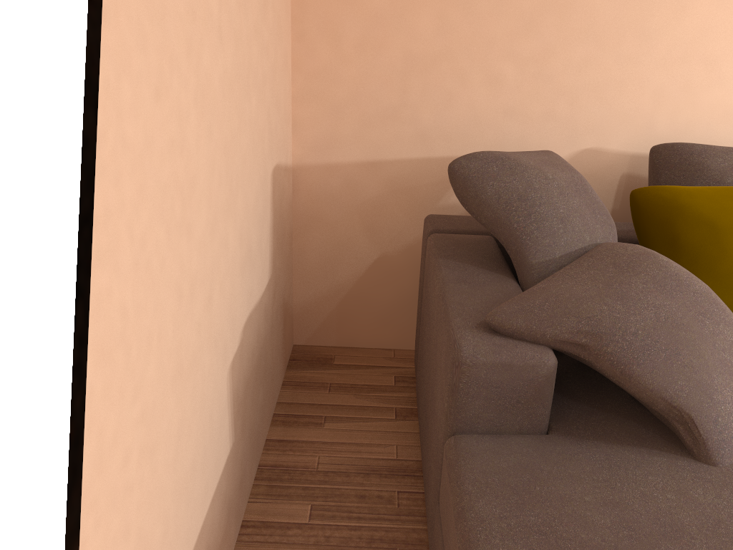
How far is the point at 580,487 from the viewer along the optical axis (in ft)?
4.47

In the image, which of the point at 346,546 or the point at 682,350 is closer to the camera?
the point at 682,350

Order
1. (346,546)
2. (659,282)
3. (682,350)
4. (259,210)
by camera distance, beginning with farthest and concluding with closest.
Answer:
(259,210) → (346,546) → (659,282) → (682,350)

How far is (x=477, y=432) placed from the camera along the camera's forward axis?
159 centimetres

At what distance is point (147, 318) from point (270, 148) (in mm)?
1275

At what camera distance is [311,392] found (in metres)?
2.73

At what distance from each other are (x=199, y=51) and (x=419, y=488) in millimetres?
1570

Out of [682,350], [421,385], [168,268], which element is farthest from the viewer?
[421,385]

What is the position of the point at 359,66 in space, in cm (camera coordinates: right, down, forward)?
(-3, -87, 266)

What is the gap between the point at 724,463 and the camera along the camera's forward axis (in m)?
1.42

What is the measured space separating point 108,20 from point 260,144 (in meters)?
1.18

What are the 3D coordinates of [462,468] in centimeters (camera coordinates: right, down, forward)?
(22, 44, 146)

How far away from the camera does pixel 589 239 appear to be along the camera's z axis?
203cm

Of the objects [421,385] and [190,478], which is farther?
[421,385]

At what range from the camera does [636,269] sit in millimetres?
1753

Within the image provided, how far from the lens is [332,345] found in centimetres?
314

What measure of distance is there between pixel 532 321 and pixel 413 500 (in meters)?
0.88

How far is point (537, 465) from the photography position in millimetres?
1447

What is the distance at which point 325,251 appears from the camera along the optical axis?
296 cm

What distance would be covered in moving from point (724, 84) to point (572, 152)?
0.66 m

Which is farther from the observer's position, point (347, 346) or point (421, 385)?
point (347, 346)

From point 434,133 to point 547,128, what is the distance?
49cm

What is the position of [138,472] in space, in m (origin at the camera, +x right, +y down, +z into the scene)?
(-0.39, 0.34, 1.08)
